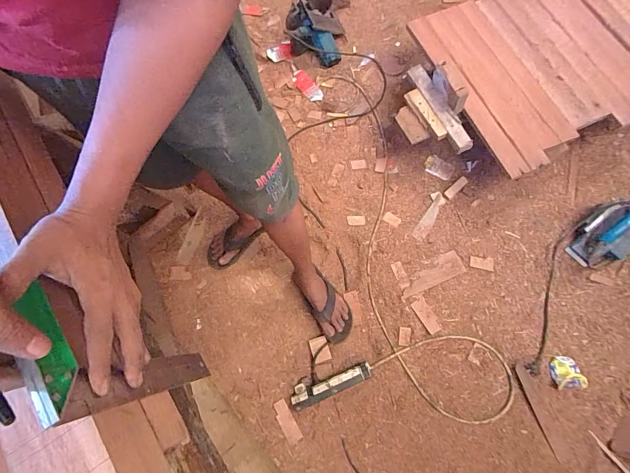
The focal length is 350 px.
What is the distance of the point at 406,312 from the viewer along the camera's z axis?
3.643 feet

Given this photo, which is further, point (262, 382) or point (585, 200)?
point (585, 200)

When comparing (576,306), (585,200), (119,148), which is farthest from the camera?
(585,200)

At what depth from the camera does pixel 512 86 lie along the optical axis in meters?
1.172

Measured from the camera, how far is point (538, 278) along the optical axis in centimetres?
118.0

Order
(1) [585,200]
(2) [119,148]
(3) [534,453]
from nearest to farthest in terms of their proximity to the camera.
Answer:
(2) [119,148], (3) [534,453], (1) [585,200]

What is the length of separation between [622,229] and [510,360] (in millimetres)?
587

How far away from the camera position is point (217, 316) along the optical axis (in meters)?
1.170

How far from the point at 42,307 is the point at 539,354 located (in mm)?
1251

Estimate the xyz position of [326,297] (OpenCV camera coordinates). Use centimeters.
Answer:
(3.7, 19.3, 110.4)

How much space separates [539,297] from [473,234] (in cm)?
29.1

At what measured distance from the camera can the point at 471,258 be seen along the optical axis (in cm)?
118.1

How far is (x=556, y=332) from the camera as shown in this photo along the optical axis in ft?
3.792

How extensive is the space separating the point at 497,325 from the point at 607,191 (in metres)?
0.746

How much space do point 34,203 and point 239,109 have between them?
0.266 m

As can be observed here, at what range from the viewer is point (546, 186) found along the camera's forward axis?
1314 mm

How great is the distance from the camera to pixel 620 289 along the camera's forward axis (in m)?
1.173

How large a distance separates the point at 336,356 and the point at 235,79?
2.894ft

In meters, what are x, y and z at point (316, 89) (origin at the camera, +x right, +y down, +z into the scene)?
(0.005, -0.606, 1.436)

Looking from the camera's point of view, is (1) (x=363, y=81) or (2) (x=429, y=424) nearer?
(2) (x=429, y=424)

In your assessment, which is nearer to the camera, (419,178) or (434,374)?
(434,374)

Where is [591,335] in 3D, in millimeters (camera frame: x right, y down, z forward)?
(893, 320, 1124)

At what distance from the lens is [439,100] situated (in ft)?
3.638
